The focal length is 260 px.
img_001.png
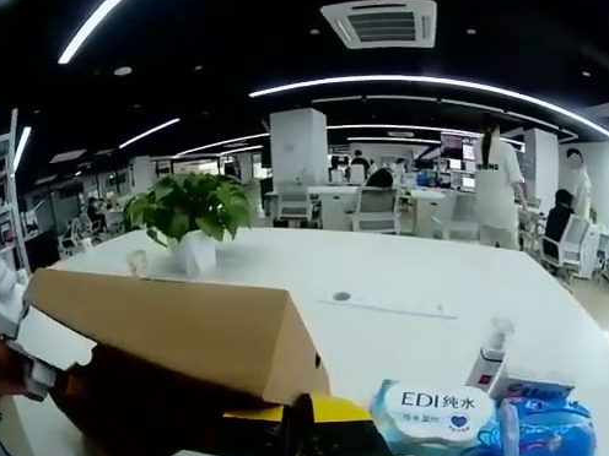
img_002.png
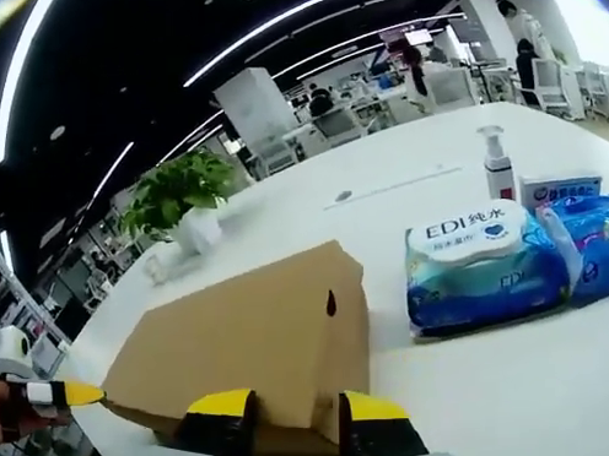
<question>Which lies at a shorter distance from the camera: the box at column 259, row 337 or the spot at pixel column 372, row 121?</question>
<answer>the box at column 259, row 337</answer>
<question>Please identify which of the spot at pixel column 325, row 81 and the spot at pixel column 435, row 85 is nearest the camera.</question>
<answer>the spot at pixel column 435, row 85</answer>
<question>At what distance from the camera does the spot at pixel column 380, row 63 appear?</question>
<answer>15.9 ft</answer>
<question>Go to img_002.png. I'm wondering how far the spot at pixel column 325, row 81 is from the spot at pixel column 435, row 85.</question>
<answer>14.3 ft</answer>
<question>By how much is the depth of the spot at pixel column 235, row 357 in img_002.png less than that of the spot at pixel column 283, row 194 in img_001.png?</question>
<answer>11.3 ft</answer>
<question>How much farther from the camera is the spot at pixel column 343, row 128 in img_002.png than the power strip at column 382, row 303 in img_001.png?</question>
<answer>6.4 ft</answer>
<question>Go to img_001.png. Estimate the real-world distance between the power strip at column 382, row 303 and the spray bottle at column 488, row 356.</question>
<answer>1.0 ft</answer>
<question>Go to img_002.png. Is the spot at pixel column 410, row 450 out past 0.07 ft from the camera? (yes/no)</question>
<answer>yes</answer>
